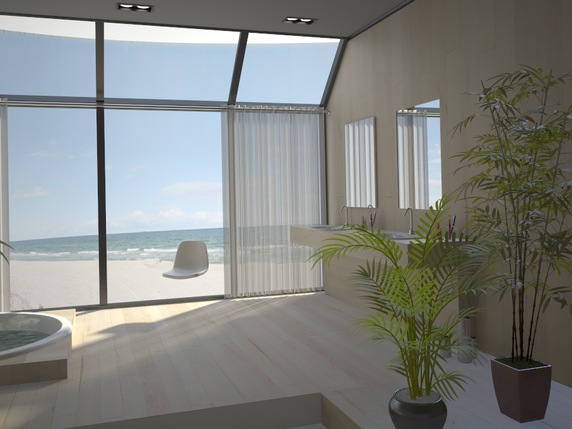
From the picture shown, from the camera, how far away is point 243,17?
5.01 m

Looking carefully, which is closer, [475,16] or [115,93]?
[475,16]

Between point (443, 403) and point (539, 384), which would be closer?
point (443, 403)

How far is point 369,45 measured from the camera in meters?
5.36

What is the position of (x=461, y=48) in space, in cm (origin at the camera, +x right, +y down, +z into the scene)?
(128, -121, 403)

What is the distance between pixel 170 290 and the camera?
52.6 ft

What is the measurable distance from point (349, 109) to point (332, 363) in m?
2.95

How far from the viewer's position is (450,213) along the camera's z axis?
426 cm

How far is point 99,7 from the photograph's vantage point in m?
4.63

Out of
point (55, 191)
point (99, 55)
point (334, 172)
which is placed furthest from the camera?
point (55, 191)

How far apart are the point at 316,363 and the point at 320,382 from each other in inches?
14.1

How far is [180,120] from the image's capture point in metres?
15.9

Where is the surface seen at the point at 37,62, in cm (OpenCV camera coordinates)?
(-664, -406, 1460)

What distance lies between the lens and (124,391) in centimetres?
330

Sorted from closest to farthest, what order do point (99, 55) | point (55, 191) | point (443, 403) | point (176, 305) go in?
point (443, 403)
point (99, 55)
point (176, 305)
point (55, 191)

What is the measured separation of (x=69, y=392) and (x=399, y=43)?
3729mm

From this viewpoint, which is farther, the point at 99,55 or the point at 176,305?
the point at 176,305

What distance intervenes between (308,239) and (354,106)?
145cm

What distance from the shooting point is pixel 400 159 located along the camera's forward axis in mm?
4905

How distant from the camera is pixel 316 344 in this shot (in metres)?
4.25

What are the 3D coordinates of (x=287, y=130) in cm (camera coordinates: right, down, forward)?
(1, -94, 619)

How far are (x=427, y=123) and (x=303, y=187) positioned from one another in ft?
6.66

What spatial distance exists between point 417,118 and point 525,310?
5.92ft
